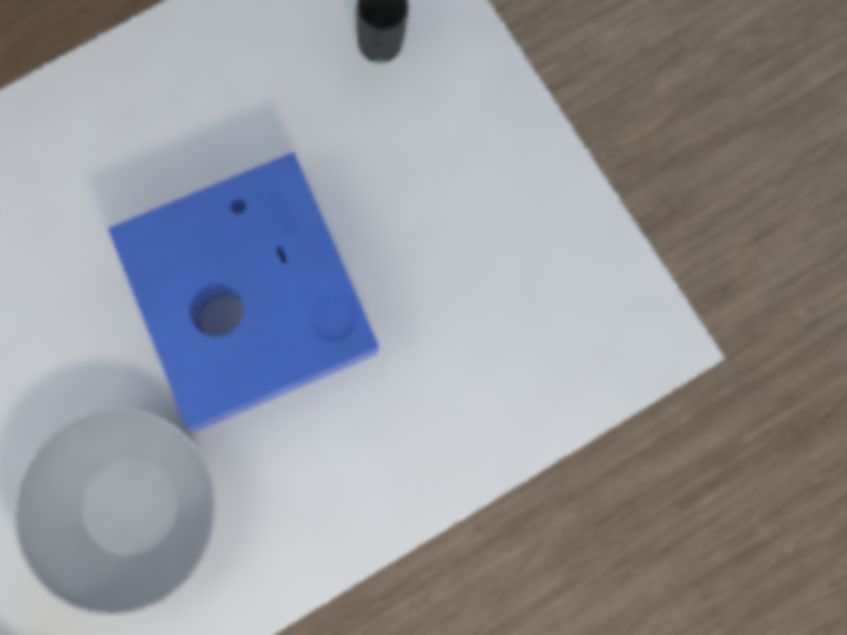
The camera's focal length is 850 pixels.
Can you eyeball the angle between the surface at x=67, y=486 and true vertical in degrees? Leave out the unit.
49
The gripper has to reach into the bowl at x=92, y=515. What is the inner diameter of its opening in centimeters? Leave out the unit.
15.6
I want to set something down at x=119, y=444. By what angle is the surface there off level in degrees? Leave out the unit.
41
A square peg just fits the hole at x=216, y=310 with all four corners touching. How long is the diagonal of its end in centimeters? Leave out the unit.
4.4
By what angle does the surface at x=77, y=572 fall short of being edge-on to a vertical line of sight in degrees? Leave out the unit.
43
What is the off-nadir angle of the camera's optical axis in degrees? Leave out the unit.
10
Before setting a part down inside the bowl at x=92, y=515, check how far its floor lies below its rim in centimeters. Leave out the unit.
4.5
